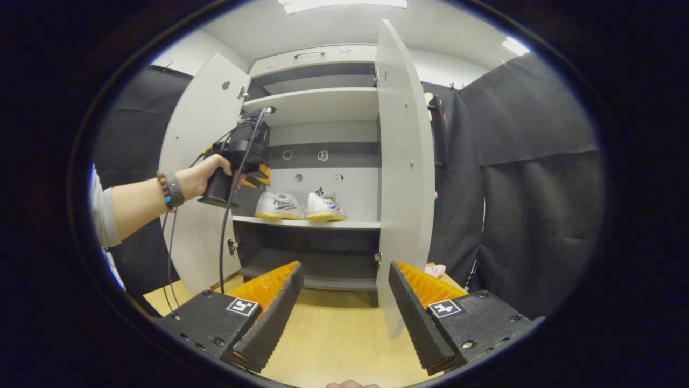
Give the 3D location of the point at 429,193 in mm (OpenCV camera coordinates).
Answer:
(92, -7, 175)

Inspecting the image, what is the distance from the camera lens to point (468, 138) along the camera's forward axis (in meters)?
0.89

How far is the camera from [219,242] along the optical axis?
0.39 m

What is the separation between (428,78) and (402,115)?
4.452ft

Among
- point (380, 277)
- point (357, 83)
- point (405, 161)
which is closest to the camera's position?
point (405, 161)

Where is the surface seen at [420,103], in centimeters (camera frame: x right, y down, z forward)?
(9.5, -13.6, 17.2)

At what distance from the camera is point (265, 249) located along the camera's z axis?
2.212 feet

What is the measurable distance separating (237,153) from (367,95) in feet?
1.44

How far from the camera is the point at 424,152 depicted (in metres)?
0.17

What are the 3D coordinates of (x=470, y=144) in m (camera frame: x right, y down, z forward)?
(0.846, -0.413, 0.883)

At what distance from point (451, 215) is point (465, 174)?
0.31m

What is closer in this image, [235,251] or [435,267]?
[235,251]

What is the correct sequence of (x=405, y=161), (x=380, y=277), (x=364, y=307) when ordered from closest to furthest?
(x=405, y=161) < (x=380, y=277) < (x=364, y=307)

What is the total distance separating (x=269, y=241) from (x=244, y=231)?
211 millimetres

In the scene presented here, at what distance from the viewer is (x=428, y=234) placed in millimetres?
175

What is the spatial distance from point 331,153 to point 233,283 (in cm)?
75.7

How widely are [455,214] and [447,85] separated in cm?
119.2

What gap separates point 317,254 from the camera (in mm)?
676

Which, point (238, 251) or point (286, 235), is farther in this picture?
point (286, 235)

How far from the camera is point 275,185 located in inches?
28.75

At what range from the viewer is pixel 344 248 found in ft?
2.33

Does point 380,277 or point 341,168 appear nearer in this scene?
point 380,277

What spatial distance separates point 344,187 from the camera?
703mm
